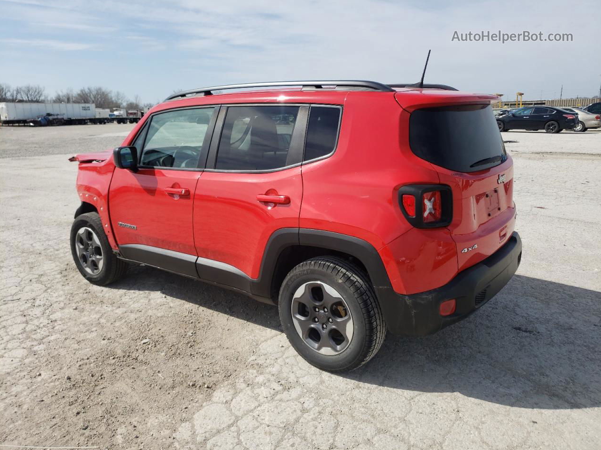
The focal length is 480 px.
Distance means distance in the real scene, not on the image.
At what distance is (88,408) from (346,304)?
65.4 inches

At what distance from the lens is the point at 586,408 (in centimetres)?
272

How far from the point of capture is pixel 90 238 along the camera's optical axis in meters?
4.75

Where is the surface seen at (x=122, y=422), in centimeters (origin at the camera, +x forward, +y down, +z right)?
(272, 113, -102)

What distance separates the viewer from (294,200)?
3.04 meters

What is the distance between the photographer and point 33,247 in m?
6.04

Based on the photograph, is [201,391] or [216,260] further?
[216,260]

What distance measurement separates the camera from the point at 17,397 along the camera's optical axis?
117 inches

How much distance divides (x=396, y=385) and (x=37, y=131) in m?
50.0

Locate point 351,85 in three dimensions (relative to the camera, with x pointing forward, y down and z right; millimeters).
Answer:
(3022, -888, 325)

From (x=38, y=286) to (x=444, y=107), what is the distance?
13.7ft

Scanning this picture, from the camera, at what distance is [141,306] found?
426 centimetres

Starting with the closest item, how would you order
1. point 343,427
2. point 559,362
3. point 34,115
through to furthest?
point 343,427, point 559,362, point 34,115

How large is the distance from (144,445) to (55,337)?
5.34ft

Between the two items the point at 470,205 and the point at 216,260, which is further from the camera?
the point at 216,260

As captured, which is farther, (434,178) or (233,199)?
(233,199)

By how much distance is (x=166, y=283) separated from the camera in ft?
15.8

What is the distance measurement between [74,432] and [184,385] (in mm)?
661

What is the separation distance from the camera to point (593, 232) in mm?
6061

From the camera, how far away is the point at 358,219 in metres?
2.76

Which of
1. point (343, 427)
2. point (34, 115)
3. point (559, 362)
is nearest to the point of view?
point (343, 427)

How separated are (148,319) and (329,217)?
6.64 ft

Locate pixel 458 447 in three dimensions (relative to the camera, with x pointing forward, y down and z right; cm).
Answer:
(245, 114, 81)
